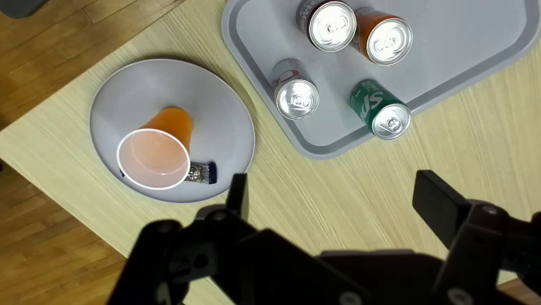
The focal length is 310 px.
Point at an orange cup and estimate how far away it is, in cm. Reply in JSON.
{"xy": [153, 149], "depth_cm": 43.7}
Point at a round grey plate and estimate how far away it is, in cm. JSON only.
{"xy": [157, 84], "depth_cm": 47.2}
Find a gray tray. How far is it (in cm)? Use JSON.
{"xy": [474, 34], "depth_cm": 46.5}
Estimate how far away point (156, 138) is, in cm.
44.2
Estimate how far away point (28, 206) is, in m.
1.452
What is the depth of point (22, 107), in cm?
122.9
